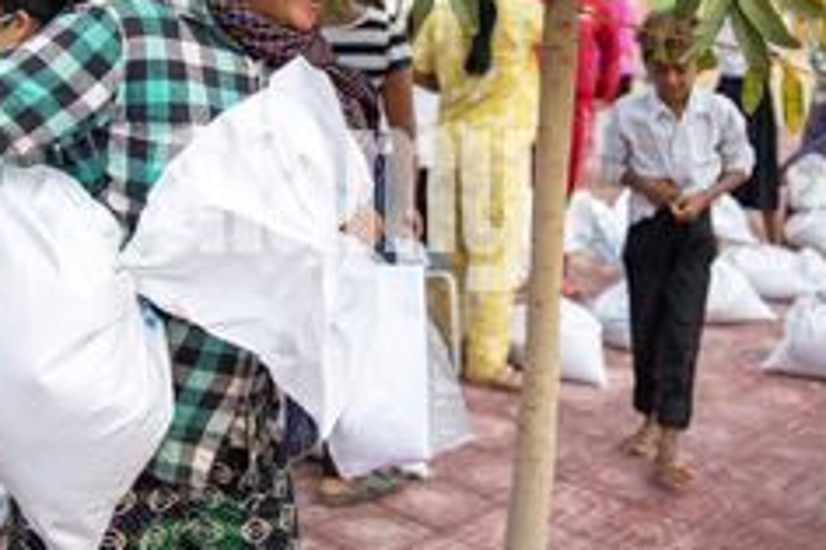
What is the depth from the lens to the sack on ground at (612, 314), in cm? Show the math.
Edge pixels: (622, 278), (628, 349)
Physical span across the line of sight ≈ 35.6 cm
Apparent span = √((628 − 622)² + (349 − 278)²) = 71 px
Focal length ≈ 1230 px
Distance = focal length × physical span / apparent span = 1230 × 35.6 / 71 = 616.7 cm
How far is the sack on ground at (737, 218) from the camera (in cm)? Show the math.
Edge pixels: (724, 196), (746, 244)
Physical span across the line of sight ≈ 32.3 cm
Apparent span = √((746 − 724)² + (244 − 196)²) = 53 px
Distance = focal length × physical span / apparent span = 1230 × 32.3 / 53 = 749.6 cm
